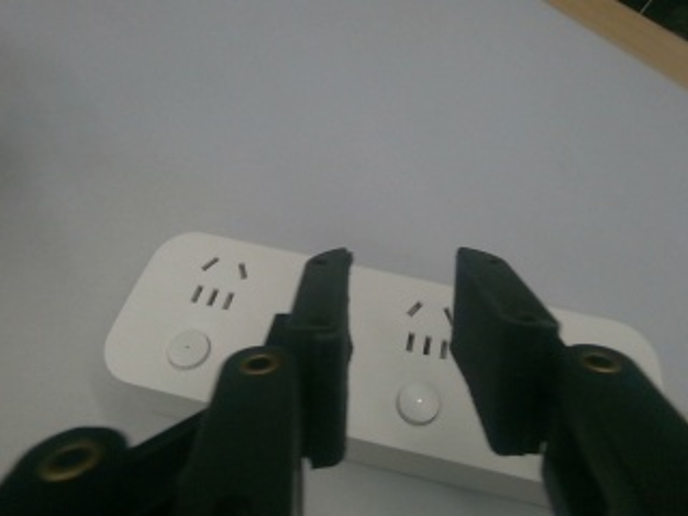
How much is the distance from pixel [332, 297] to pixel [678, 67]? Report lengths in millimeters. 390
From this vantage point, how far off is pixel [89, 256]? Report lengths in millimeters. 227
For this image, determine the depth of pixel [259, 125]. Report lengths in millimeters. 284
